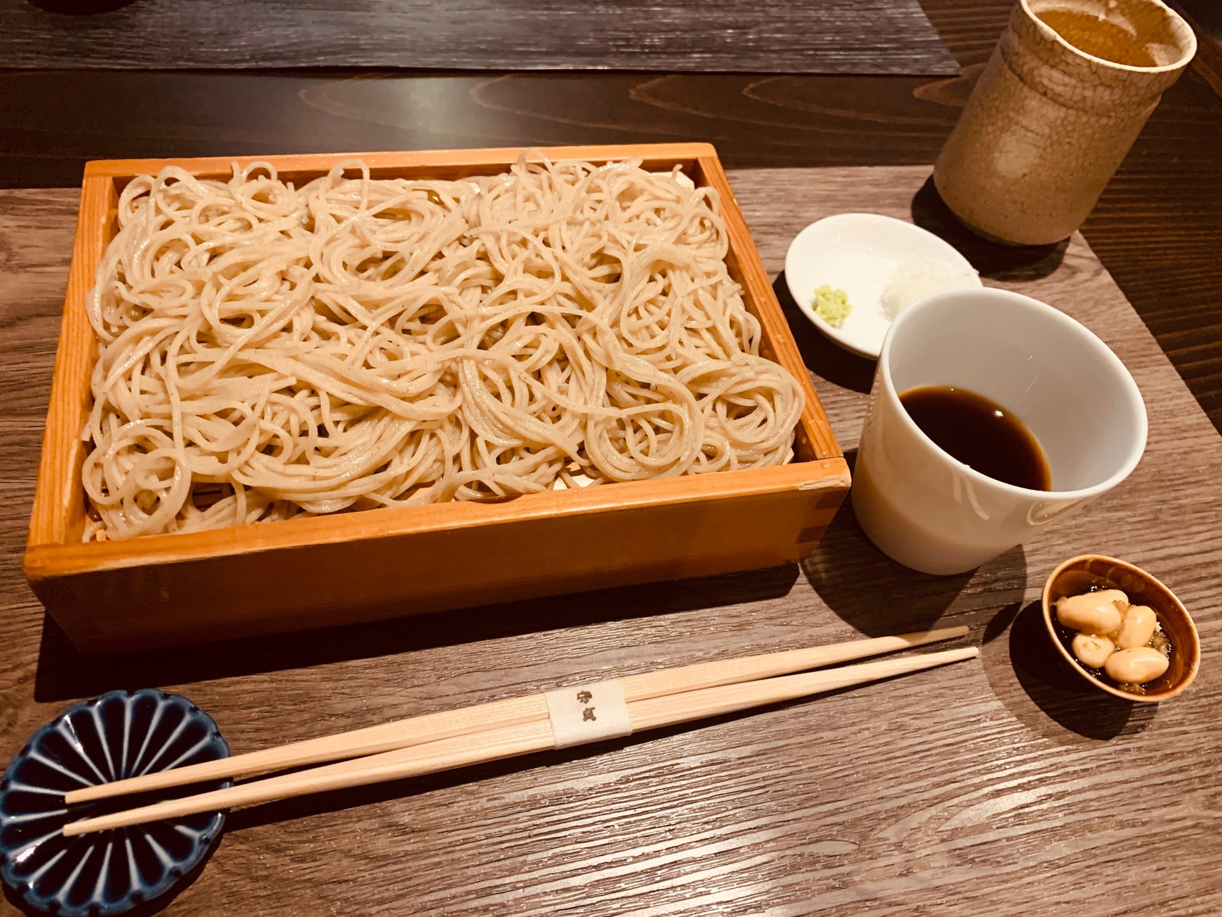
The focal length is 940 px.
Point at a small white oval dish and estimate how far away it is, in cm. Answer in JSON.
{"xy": [863, 269], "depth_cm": 32.5}
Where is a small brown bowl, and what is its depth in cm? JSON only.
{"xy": [1137, 594], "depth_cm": 24.6}
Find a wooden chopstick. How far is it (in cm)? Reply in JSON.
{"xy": [511, 742], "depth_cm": 21.2}
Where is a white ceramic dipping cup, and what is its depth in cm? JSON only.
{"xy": [1022, 384], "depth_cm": 25.4}
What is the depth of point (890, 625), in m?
0.25
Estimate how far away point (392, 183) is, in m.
0.28
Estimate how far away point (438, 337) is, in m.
0.25
